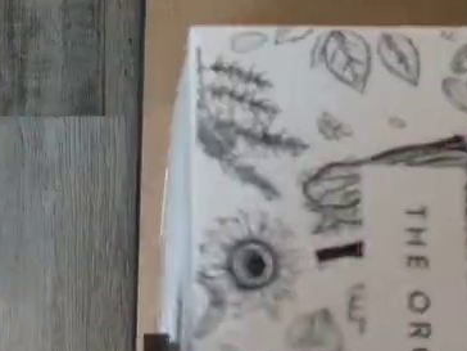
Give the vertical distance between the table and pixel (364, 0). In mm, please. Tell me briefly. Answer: It's 0 millimetres up.
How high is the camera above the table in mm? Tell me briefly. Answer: It's 299 millimetres up.
